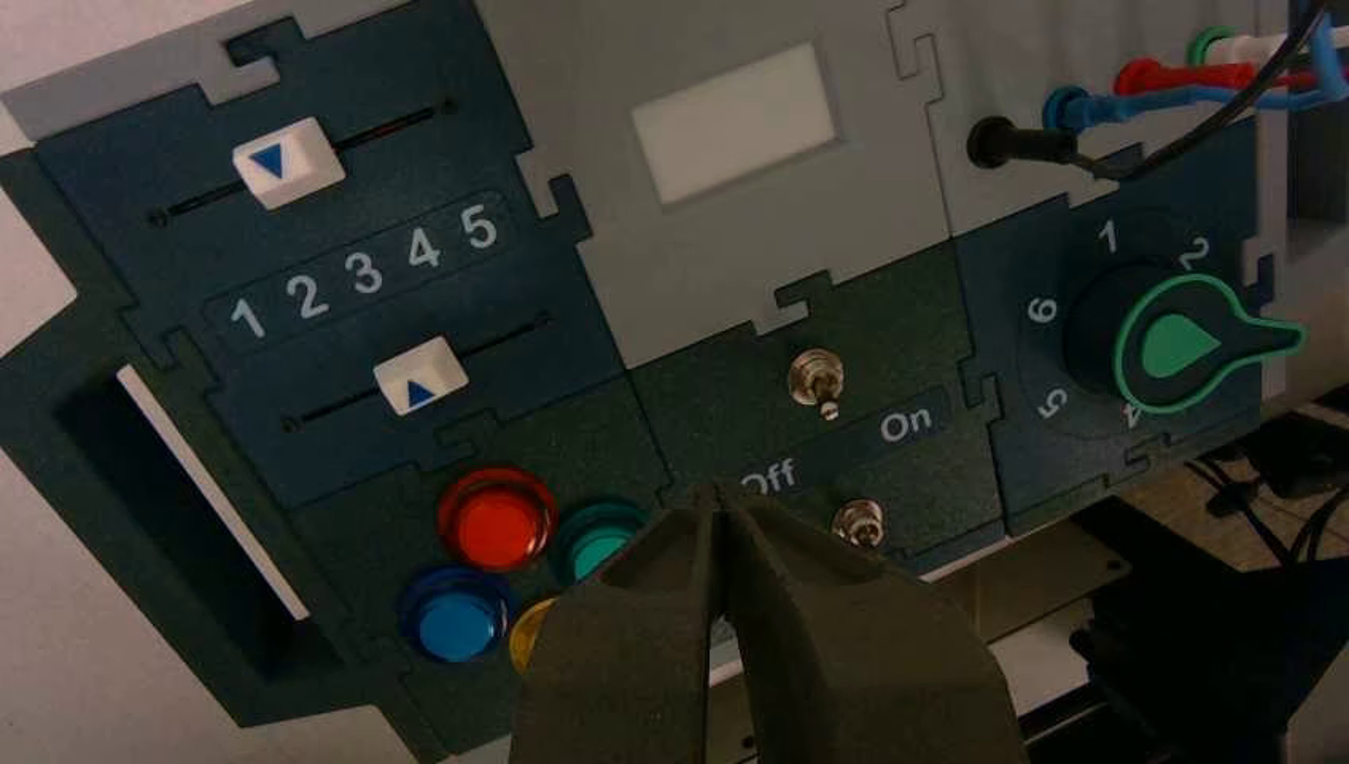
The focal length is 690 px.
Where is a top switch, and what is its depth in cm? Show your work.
Position in the image: (288, 166)
Endpoints: (245, 182), (332, 145)
Apparent size = sqrt((332 - 245)^2 + (182 - 145)^2) = 95 px
Physical size ≈ 1.9 cm
Distance = focal length * physical size / apparent size = 690 * 1.9 / 95 = 13.8 cm
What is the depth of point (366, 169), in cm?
16.0
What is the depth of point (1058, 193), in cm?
19.6
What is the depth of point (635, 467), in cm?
19.9
